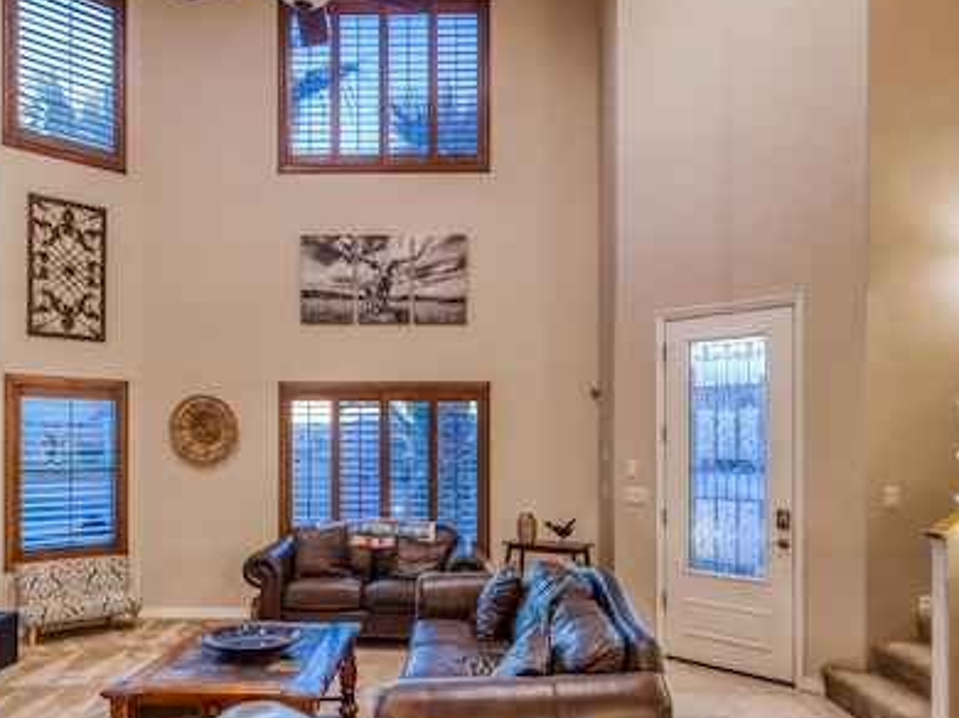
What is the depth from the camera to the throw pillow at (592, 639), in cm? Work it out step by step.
Edge pixels: (587, 598), (587, 673)
Physical size across the line of sight ≈ 28.4 cm
Size in the image = 673 − 598 = 75 px
Focal length ≈ 760 px
Depth = focal length × physical size ÷ size in the image = 760 × 28.4 ÷ 75 = 287.8 cm
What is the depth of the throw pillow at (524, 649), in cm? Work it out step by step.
Edge pixels: (493, 669), (549, 669)
Physical size across the line of sight ≈ 21.5 cm
Size in the image = 549 − 493 = 56 px
Depth = focal length × physical size ÷ size in the image = 760 × 21.5 ÷ 56 = 291.8 cm
